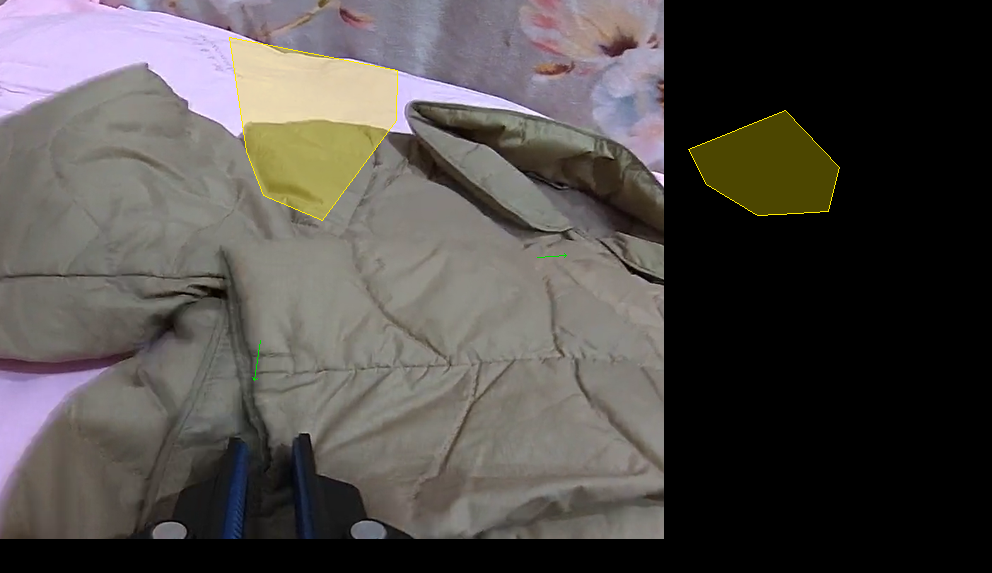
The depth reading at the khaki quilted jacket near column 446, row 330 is 15 cm.
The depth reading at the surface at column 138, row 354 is 13 cm.
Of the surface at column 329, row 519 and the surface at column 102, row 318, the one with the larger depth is the surface at column 102, row 318.
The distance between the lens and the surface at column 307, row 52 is 49 cm.
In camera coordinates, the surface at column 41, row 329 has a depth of 12 cm.
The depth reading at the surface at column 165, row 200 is 16 cm.
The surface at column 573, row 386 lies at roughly 15 cm from the camera.
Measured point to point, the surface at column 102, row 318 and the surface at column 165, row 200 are 6 cm apart.
